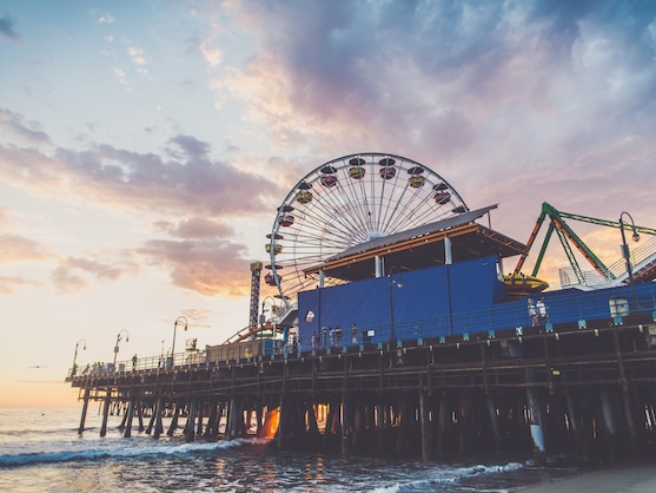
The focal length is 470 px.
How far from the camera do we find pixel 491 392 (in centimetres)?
2443

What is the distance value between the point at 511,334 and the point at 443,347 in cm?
372

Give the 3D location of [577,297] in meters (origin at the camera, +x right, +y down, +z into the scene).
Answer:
(13.33, 2.73, 24.49)

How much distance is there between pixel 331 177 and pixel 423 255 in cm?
1450

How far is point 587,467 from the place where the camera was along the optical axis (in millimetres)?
18850

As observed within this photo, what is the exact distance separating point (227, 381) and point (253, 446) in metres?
5.25

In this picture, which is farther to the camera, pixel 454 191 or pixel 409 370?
pixel 454 191

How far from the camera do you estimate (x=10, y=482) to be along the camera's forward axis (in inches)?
940

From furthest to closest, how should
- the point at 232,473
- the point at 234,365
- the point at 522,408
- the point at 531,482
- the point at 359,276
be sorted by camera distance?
the point at 359,276
the point at 234,365
the point at 522,408
the point at 232,473
the point at 531,482

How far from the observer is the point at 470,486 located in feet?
55.3

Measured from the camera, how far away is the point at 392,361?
2595cm

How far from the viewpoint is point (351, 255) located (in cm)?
3849

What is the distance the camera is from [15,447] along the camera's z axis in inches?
1680

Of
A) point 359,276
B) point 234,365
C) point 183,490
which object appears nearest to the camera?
point 183,490

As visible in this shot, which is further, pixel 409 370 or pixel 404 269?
pixel 404 269

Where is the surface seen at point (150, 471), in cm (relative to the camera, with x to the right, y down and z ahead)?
(-964, 1218, 2561)

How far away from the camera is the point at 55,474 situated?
25856 mm

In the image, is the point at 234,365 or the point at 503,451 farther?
the point at 234,365

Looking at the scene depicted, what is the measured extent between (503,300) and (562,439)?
8862 mm

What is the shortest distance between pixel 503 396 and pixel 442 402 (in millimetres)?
4914

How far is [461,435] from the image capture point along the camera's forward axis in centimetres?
2443

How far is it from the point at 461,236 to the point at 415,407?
1215cm

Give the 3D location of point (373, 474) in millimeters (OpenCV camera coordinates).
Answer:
(2081, 10273, 20964)
